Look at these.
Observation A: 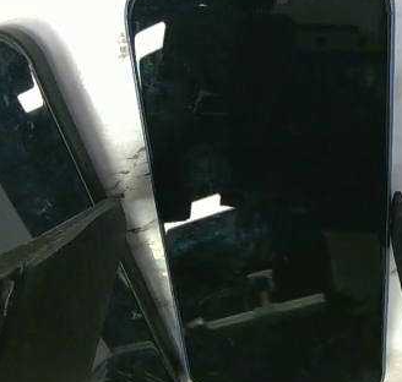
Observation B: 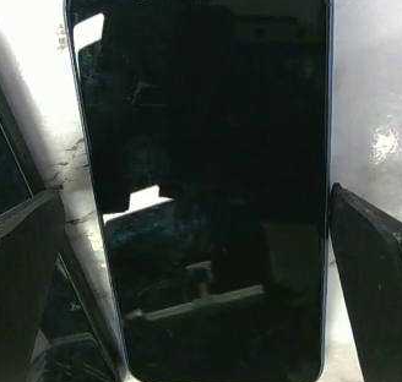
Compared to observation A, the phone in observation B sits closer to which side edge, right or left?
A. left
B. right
A
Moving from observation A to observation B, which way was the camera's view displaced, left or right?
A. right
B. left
A
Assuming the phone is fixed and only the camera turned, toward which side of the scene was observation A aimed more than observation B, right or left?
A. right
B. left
B
